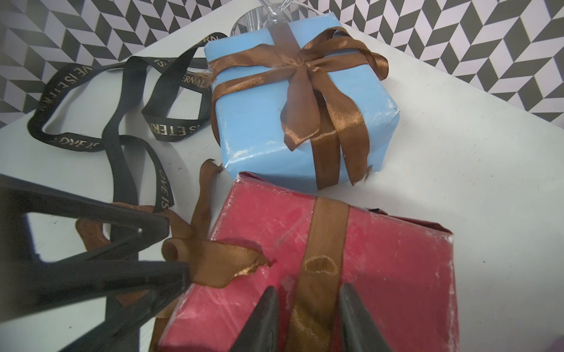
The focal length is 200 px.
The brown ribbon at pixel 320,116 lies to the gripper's right.
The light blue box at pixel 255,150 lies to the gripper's left.
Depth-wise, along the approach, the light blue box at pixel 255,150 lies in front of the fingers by 3.0 inches.
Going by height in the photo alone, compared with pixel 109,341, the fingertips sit higher.
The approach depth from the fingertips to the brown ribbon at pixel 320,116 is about 3.6 inches.
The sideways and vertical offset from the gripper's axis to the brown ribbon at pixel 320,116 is 0.6 inches right and 2.5 inches up.
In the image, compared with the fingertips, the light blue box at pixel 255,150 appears higher.
